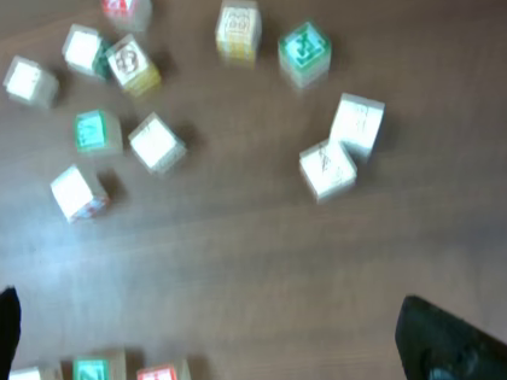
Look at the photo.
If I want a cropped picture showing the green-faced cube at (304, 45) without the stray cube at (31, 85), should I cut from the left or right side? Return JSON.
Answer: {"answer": "left"}
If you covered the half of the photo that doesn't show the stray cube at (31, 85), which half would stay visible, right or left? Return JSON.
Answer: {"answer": "left"}
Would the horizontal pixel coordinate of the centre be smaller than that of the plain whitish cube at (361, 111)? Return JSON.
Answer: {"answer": "yes"}
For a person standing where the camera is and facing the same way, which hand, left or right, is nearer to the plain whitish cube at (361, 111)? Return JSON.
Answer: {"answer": "right"}
